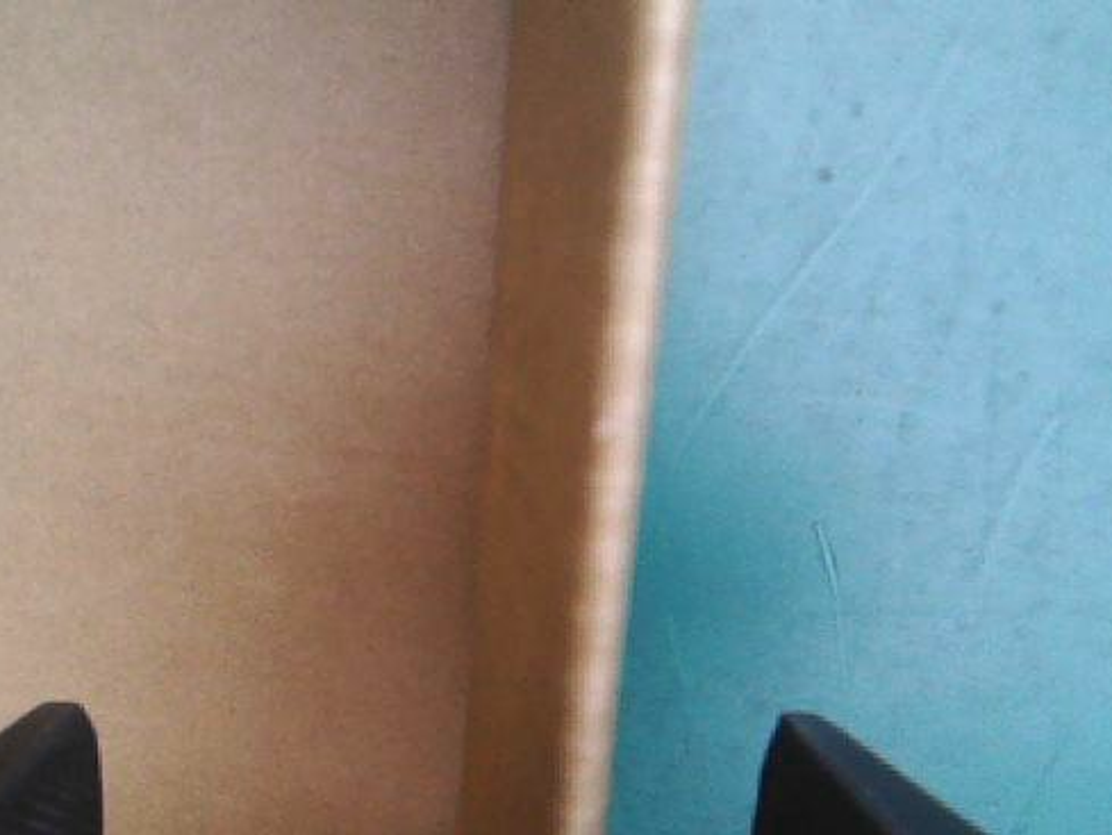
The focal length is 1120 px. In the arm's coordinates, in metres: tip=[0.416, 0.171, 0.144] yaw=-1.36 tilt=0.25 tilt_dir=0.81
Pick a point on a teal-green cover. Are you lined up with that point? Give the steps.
Teal-green cover: at (897, 510)
Going straight down, the gripper lands at: (473, 644)
Offset right in the image ≈ 0.063 m
Offset up in the image ≈ 0.023 m
Image right, in the arm's axes = (cos(yaw), sin(yaw)) = (cos(-1.36), sin(-1.36)) = (0.209, -0.978)
Image up, in the arm's axes = (-sin(yaw), cos(yaw)) = (0.978, 0.209)
Move = offset right × image right + offset up × image up = 0.063 × (0.209, -0.978) + 0.023 × (0.978, 0.209) = (0.036, -0.057) m
Target = tip + move = (0.416, 0.171) + (0.036, -0.057) = (0.452, 0.114) m
Length of the move = √(0.036² + (-0.057)²) = 0.067 m
Lined up (within 0.02 m)? 0.067 ≥ 0.02, so no
